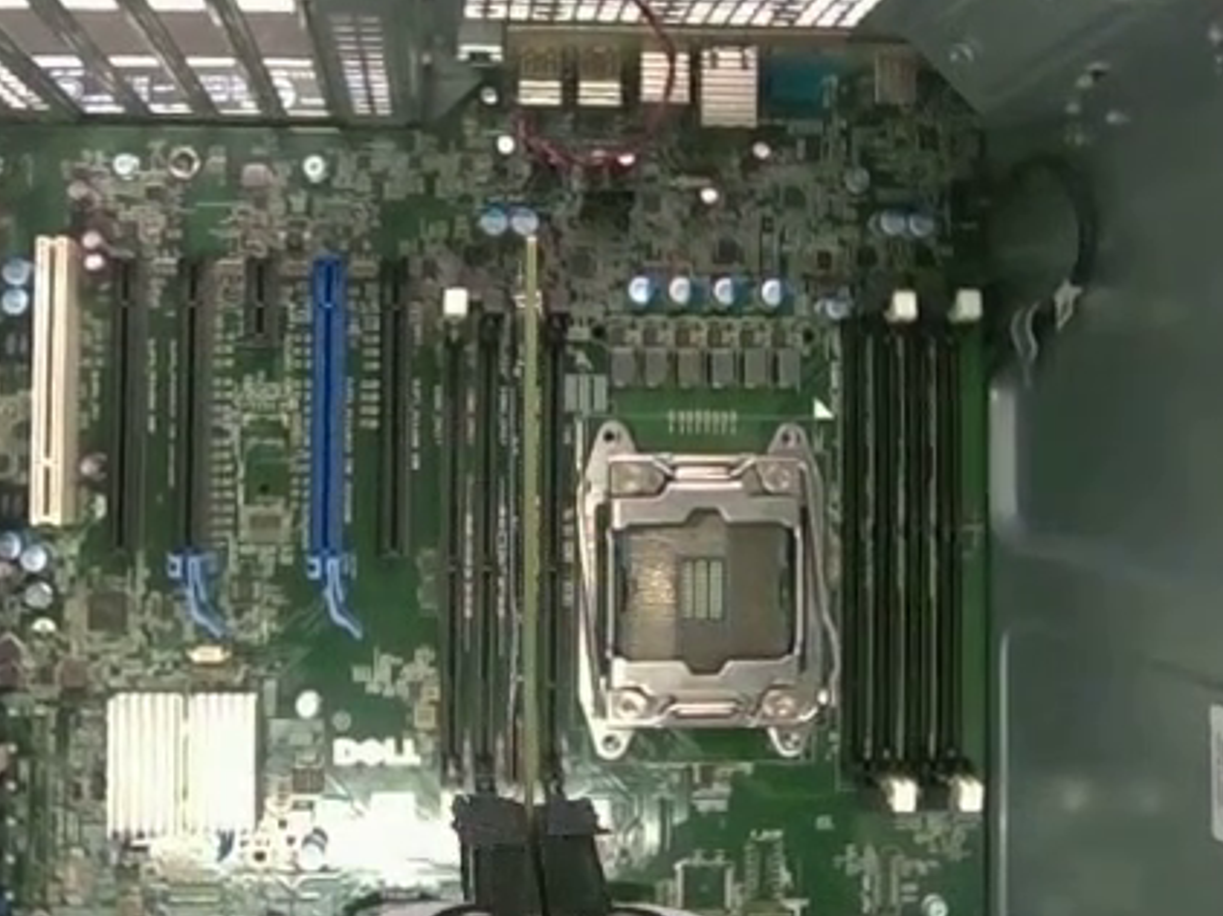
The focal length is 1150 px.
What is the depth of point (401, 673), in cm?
35.1
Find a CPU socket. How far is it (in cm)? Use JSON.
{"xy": [702, 572], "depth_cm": 35.3}
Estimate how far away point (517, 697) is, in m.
0.345
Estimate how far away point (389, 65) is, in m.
0.300
